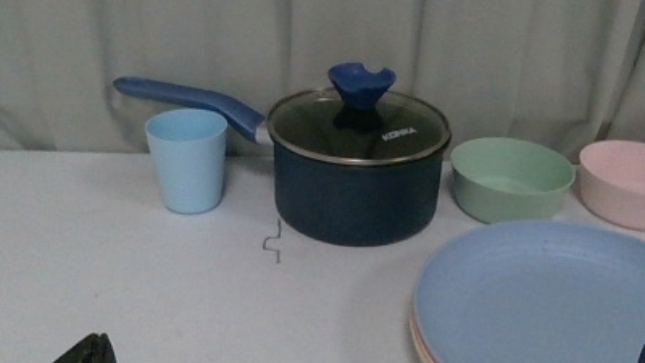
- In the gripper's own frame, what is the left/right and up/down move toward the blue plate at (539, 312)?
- right by 17.1 cm, down by 24.6 cm
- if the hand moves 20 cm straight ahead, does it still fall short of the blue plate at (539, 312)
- yes
